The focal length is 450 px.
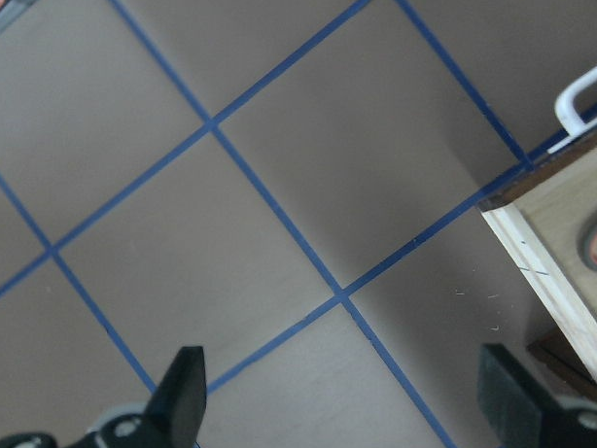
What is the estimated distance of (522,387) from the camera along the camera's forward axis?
11.8 cm

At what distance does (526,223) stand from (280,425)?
0.34 m

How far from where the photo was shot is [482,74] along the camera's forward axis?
1.567ft

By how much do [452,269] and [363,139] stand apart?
17.0 centimetres

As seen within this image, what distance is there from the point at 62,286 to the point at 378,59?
44.7 cm

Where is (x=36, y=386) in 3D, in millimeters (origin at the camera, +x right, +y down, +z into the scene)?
(-310, 192, 535)

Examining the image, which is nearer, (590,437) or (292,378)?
(590,437)

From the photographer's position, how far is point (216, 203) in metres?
0.51

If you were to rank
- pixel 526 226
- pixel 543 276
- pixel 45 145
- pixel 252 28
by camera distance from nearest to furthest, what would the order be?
pixel 526 226 < pixel 543 276 < pixel 252 28 < pixel 45 145

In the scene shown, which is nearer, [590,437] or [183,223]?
[590,437]

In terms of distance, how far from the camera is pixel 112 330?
0.53 metres

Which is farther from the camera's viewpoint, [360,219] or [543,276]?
[360,219]

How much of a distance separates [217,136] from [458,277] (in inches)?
12.13

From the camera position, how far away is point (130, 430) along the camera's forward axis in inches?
3.93

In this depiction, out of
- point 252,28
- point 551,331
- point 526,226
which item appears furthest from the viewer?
point 252,28

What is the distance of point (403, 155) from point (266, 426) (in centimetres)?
33.5

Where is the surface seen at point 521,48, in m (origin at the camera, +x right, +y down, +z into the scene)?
(0.237, -0.187, 0.473)

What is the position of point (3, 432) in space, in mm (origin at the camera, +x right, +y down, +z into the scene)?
(-352, 250, 539)

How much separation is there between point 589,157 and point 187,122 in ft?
1.30

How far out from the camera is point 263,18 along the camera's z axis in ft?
1.66

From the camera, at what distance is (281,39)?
0.50m

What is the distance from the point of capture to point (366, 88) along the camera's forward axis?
49.2cm

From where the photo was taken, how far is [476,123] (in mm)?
478
